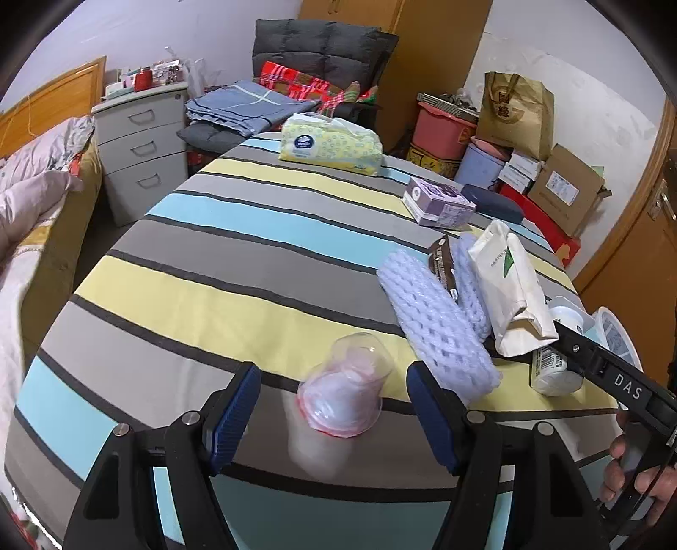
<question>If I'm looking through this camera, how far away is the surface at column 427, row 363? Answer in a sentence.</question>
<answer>It's 0.144 m away.</answer>
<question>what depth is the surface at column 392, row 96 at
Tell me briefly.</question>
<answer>About 0.760 m from the camera.</answer>
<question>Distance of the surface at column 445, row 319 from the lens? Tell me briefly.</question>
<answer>Roughly 0.146 m.</answer>
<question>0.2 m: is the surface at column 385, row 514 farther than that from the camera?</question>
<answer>No</answer>
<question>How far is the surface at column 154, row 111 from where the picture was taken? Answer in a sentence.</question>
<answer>The depth is 0.589 m.</answer>
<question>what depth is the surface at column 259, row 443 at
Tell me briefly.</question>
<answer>0.104 m, roughly.</answer>
